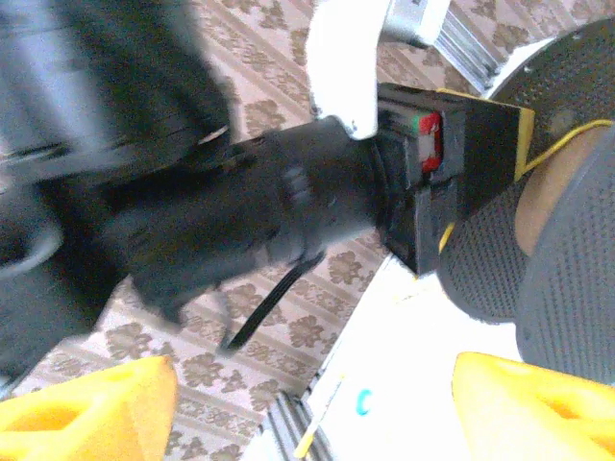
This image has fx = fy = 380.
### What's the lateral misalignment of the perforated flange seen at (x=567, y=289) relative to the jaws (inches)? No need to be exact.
right 4

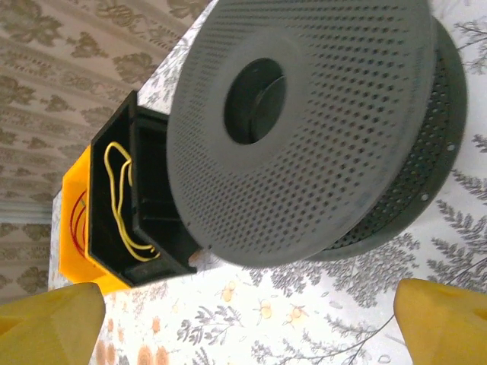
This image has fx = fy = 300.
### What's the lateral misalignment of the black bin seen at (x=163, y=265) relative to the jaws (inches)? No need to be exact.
left 3

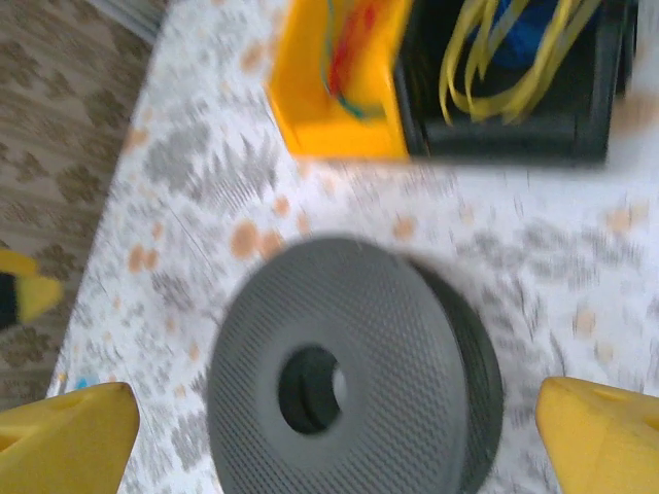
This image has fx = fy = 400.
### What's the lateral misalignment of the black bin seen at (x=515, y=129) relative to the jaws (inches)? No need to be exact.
right 4

